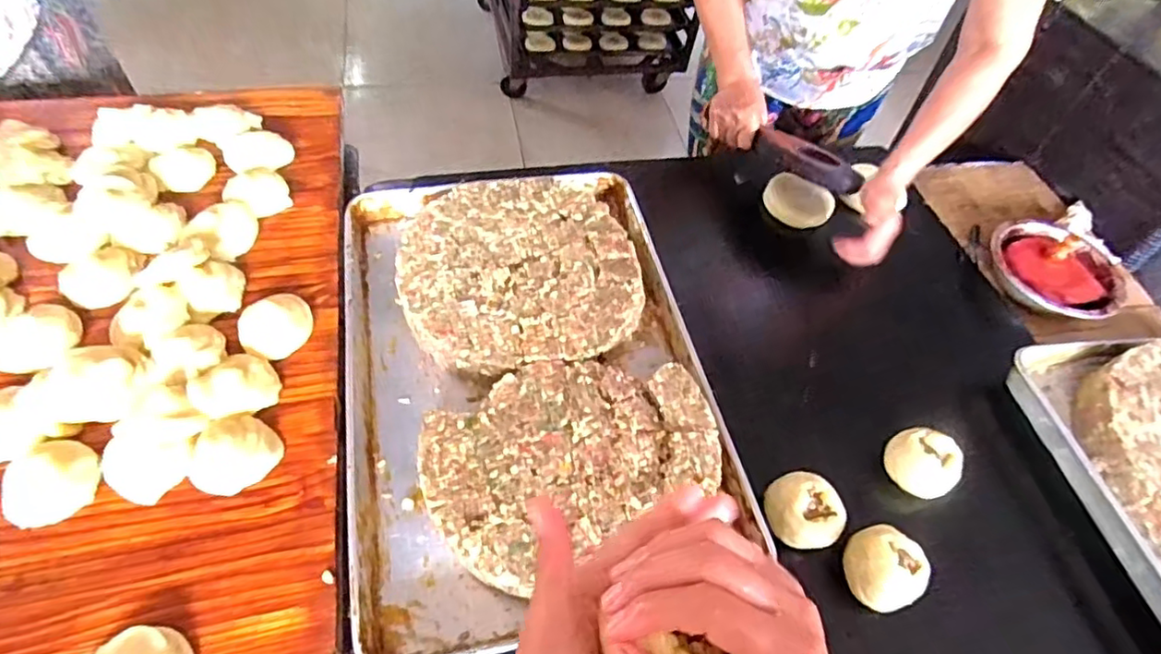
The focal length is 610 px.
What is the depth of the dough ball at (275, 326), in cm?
69.6
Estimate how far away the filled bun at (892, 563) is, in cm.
61.7
